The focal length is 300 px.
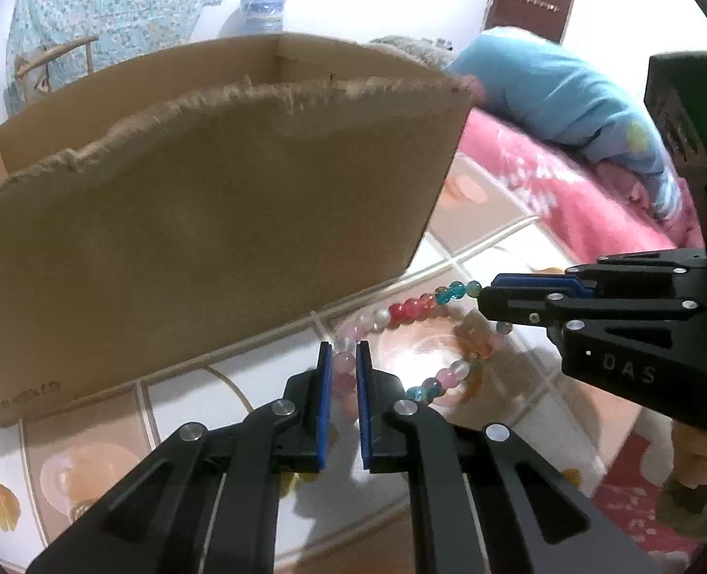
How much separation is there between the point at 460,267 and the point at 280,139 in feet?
0.431

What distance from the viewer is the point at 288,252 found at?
3.71 inches

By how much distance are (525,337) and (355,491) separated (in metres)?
0.117

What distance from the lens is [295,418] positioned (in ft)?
0.240

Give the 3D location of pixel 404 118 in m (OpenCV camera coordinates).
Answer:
(0.015, -0.050, 0.078)

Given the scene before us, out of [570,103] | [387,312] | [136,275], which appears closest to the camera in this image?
[136,275]

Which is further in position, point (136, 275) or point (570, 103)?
point (570, 103)

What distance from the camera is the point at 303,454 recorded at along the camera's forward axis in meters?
0.063

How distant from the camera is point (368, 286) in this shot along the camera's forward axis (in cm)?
14.4

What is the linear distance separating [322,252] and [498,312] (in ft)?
0.287

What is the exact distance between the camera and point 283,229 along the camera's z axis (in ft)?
0.282

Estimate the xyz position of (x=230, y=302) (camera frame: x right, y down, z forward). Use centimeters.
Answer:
(-4.3, 0.6, 9.9)

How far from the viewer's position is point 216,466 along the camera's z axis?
0.060 meters

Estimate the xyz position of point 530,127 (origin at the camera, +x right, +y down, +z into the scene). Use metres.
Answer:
(0.272, -0.239, 0.347)

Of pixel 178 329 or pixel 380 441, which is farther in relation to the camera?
pixel 178 329

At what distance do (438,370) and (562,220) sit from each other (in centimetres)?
23.2

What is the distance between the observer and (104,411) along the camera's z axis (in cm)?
8.6

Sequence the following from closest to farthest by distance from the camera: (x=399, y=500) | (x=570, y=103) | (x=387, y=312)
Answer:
(x=399, y=500)
(x=387, y=312)
(x=570, y=103)

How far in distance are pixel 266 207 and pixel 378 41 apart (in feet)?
2.336

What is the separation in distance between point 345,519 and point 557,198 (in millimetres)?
317

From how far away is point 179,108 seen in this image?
0.044 meters

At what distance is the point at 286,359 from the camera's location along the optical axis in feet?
0.392

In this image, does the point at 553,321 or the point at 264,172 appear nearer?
the point at 264,172
